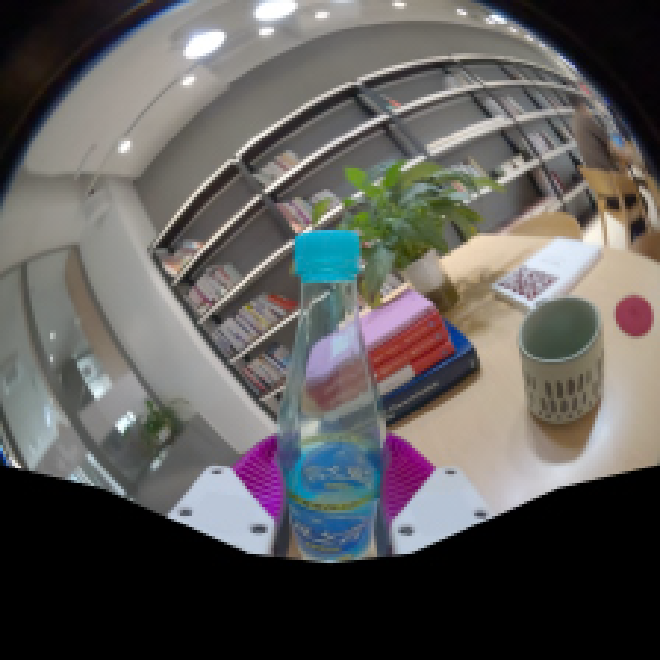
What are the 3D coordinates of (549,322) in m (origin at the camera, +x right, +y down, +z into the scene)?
(0.224, -0.007, 0.191)

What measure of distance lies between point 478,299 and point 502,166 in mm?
1813

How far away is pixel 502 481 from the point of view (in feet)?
0.529

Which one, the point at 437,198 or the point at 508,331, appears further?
the point at 437,198

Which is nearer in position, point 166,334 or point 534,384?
point 534,384

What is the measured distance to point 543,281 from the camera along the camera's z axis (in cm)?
31.9

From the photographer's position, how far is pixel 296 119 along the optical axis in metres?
1.405

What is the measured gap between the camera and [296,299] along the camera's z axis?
6.783ft

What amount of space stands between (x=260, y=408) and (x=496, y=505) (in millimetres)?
2182

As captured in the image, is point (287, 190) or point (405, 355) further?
point (287, 190)

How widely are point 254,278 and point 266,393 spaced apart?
971 mm

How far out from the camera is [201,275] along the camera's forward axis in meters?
2.063

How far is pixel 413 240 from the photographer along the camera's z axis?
1.277ft

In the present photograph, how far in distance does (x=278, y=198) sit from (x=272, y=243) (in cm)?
36.4

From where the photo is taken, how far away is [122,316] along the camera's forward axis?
1.850 m

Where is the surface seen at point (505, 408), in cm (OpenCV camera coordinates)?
(19.7, 8.9, 23.2)

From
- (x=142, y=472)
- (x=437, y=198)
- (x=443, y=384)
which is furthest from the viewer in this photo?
(x=142, y=472)

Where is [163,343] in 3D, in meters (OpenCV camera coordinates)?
(-1.455, 0.122, 1.892)

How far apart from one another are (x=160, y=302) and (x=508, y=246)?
2.245 meters

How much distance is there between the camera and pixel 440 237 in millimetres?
387

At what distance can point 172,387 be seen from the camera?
2043 millimetres

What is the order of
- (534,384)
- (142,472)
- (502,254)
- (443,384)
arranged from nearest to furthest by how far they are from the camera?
(534,384) → (443,384) → (502,254) → (142,472)

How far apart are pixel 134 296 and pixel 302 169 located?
5.800 feet
